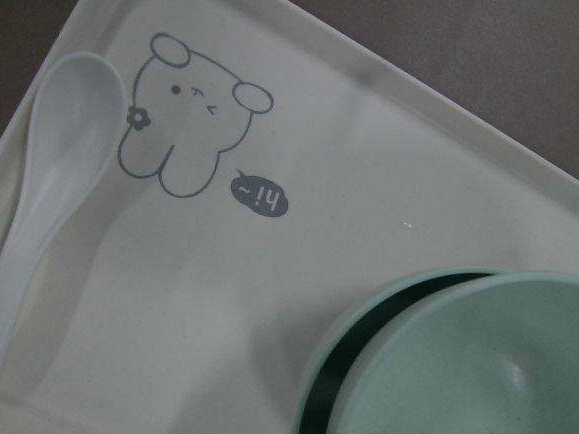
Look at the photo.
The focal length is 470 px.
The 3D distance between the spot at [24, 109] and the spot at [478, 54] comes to 8 inches.
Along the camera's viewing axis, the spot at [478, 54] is 9 inches out.
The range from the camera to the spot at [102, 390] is 8 inches.
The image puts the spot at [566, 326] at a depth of 7 inches.
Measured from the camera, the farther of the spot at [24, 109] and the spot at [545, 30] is the spot at [545, 30].
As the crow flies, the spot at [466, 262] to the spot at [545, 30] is 5 inches.
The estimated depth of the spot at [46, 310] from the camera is 8 inches.
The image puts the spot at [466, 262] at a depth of 9 inches.
